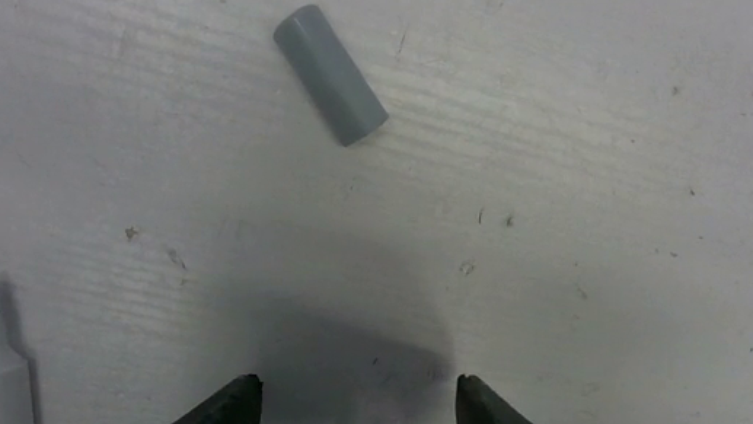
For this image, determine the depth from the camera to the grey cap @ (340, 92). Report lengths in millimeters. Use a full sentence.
The distance from the camera to the grey cap @ (340, 92) is 129 millimeters.
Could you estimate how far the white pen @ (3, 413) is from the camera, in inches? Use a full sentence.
The white pen @ (3, 413) appears at a camera distance of 5 inches.
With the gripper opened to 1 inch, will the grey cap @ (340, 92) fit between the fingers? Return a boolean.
True
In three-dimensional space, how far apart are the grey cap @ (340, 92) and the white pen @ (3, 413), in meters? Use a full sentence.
The estimated distance from the white pen @ (3, 413) to the grey cap @ (340, 92) is 0.11 meters.
